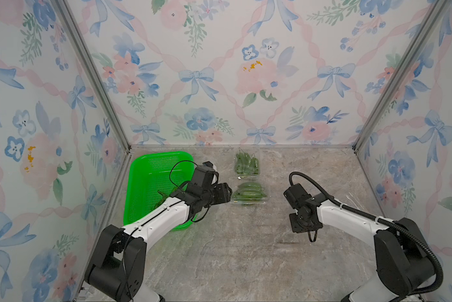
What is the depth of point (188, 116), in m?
1.134
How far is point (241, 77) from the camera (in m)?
0.980
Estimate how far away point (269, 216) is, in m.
0.989
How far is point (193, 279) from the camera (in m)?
0.834
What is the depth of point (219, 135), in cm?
121.2
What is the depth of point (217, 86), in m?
1.016
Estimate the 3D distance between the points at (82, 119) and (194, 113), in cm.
45.1
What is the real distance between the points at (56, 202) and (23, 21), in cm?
50.7
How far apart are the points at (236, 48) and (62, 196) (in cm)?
78.8
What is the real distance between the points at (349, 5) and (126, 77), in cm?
84.8
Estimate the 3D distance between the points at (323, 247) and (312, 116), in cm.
58.6
